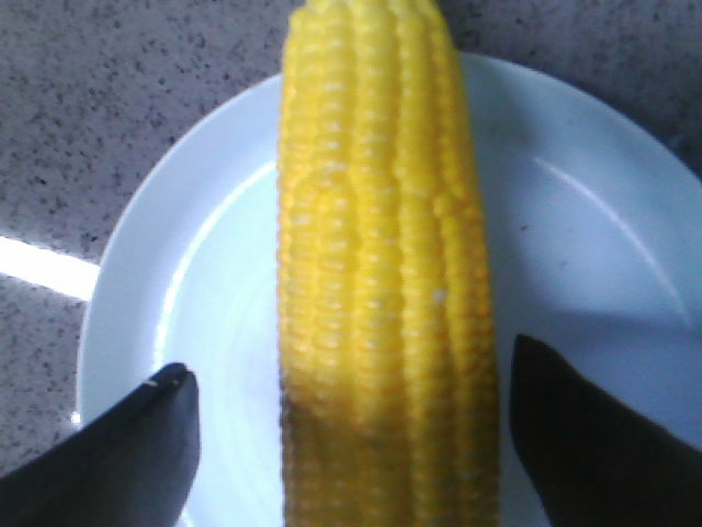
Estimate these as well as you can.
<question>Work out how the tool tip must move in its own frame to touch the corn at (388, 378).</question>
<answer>0.5 cm right / 1.5 cm up / 1.4 cm back</answer>
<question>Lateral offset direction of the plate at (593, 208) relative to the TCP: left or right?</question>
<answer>right</answer>
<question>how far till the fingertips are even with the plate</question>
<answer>roughly 2.5 cm</answer>
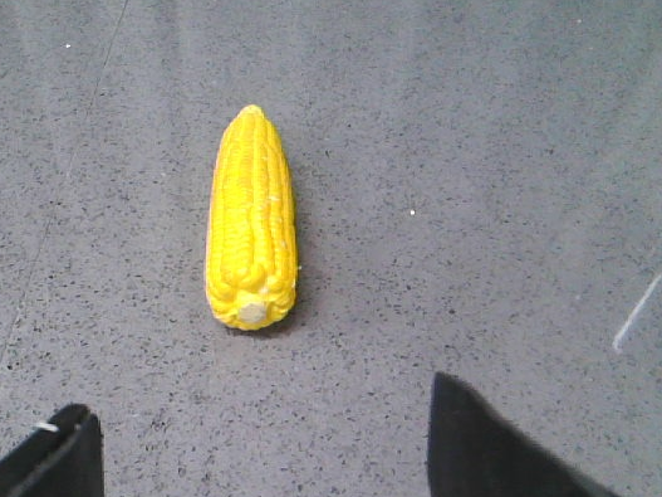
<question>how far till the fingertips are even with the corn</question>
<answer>roughly 18.7 cm</answer>
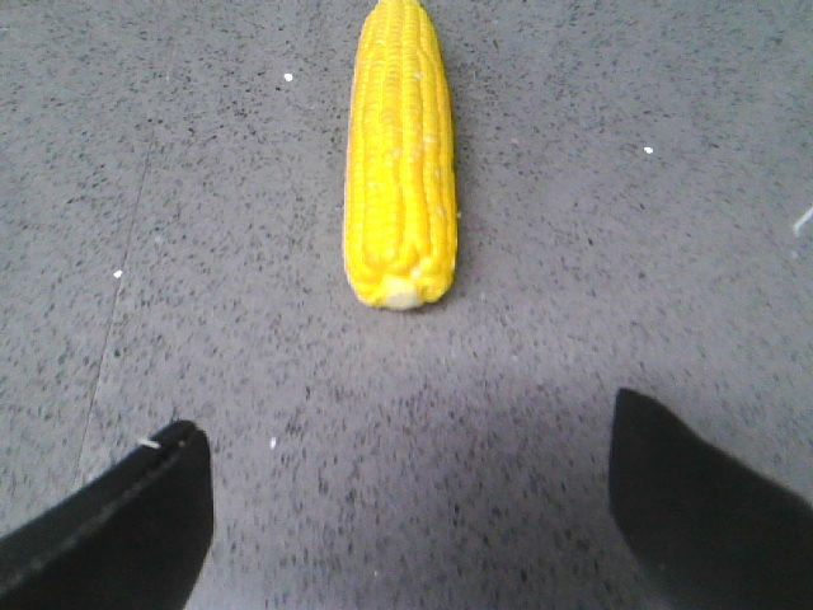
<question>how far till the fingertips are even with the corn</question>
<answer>roughly 15.0 cm</answer>
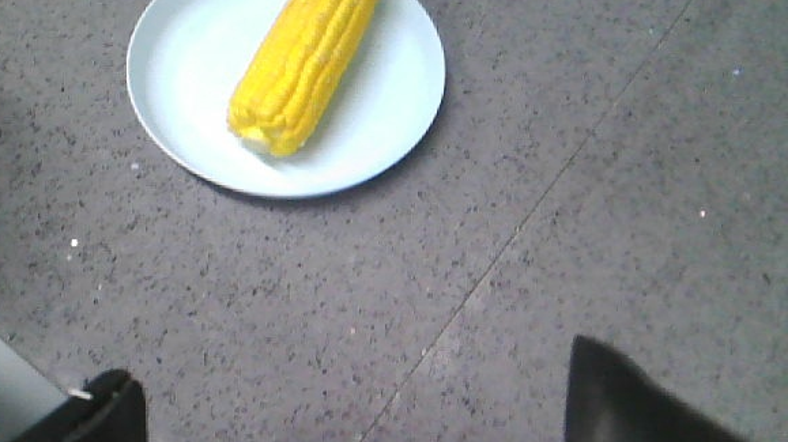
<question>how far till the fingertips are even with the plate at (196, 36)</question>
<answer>roughly 32.9 cm</answer>
